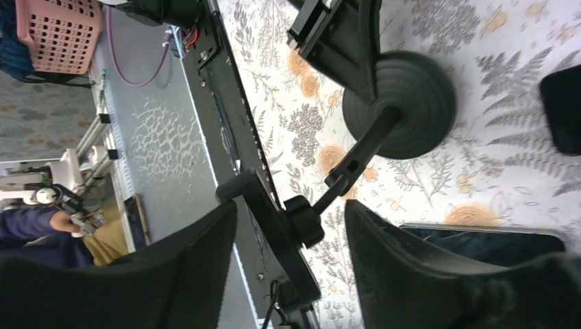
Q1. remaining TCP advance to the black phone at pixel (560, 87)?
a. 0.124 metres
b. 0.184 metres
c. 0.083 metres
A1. a. 0.124 metres

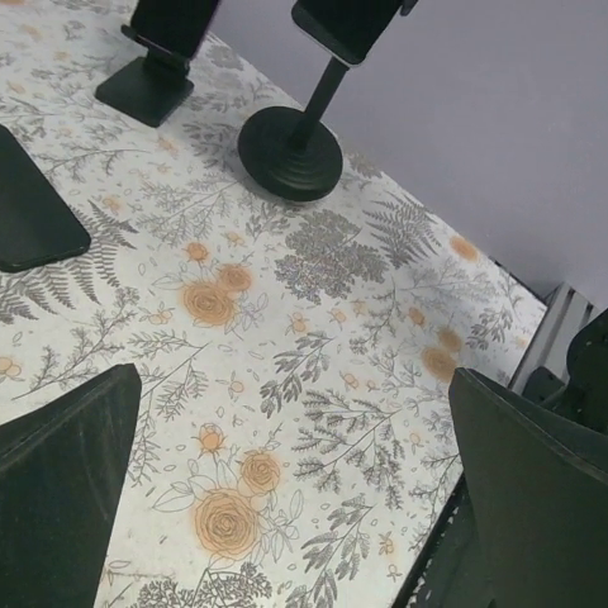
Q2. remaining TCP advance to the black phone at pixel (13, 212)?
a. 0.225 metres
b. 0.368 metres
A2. a. 0.225 metres

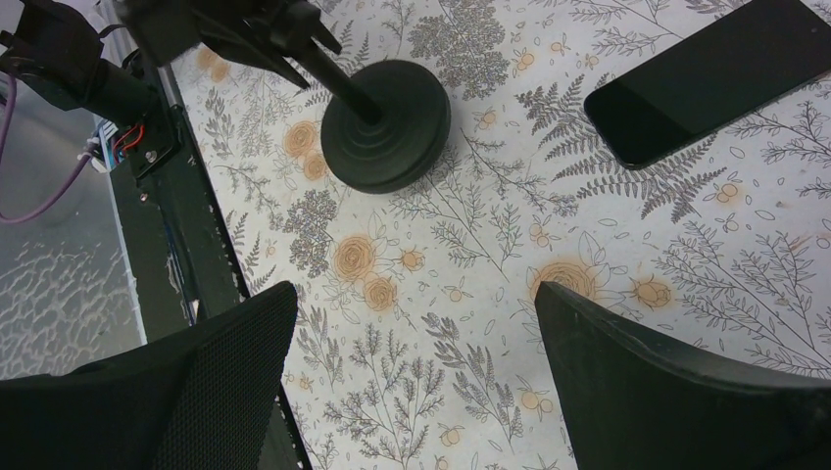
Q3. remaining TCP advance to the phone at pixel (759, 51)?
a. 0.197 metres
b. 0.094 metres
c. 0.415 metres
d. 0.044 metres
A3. a. 0.197 metres

